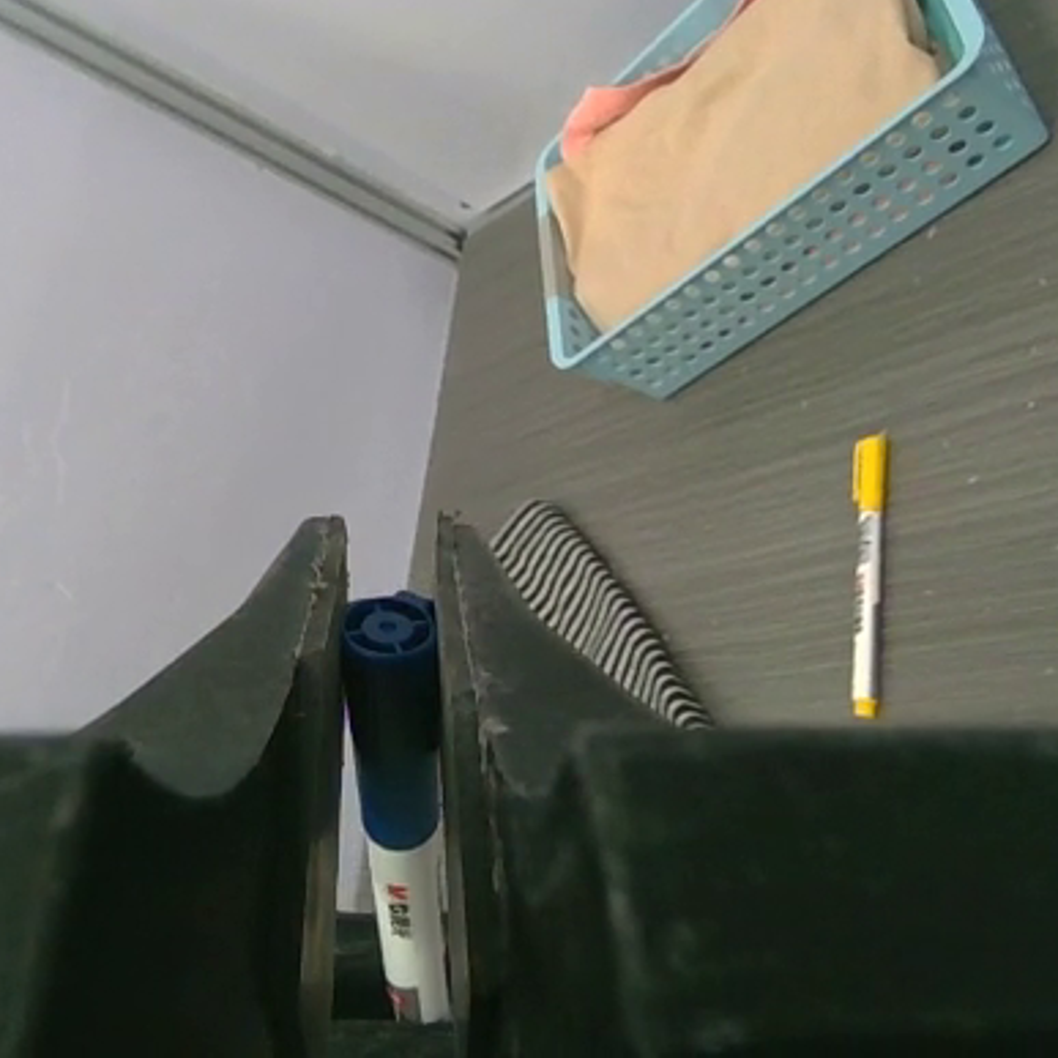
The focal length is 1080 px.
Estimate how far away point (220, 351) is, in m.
0.923
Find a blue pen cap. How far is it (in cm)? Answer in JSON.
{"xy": [389, 632], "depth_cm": 12.9}
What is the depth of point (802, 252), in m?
0.581
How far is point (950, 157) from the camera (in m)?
0.523
